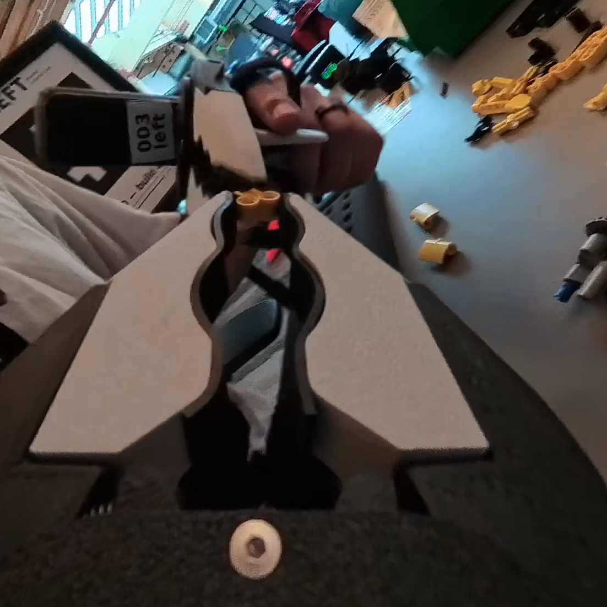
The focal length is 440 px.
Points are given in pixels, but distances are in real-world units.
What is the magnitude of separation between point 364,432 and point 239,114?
14.2 centimetres

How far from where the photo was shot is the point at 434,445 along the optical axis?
0.070m

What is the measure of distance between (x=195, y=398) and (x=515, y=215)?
0.235 meters

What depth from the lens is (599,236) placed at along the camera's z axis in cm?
17.7

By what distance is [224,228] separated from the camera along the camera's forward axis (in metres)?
0.117

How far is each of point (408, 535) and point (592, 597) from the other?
21 mm

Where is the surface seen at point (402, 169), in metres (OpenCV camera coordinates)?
(0.089, -0.124, 0.401)

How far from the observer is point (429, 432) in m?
0.071

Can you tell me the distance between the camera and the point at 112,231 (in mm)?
399

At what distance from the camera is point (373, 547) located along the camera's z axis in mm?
55

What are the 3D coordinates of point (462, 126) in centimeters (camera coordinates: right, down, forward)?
(12.9, -14.6, 35.9)

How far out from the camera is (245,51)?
460.0 cm

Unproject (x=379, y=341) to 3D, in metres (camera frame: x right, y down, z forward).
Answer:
(0.013, 0.006, 0.084)

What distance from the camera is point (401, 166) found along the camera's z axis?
40.9 cm

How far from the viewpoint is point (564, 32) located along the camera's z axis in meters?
0.318
